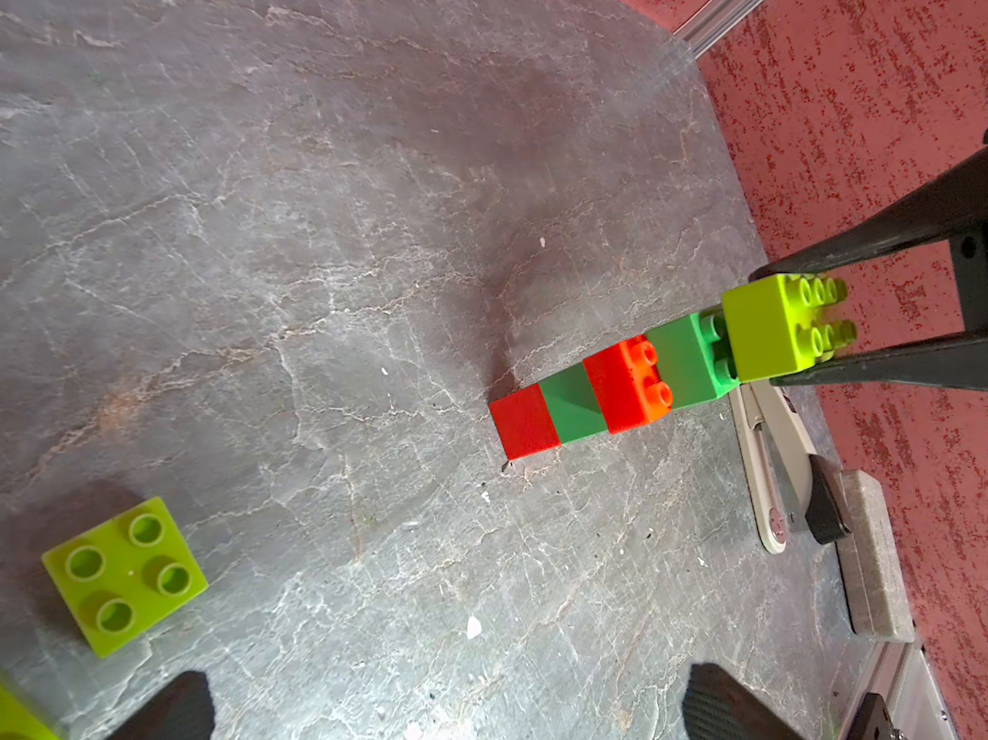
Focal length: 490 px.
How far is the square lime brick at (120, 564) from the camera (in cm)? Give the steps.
Physical span ≈ 3.2 cm
Opposite edges: (98, 525), (155, 625)
Span in pixels = √((155 − 98)² + (625 − 525)²) = 115 px
Distance from the camera = focal length × physical span ÷ span in pixels = 490 × 3.2 ÷ 115 = 13.6 cm
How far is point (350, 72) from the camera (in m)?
0.27
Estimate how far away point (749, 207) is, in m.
0.67
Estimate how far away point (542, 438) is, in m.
0.24
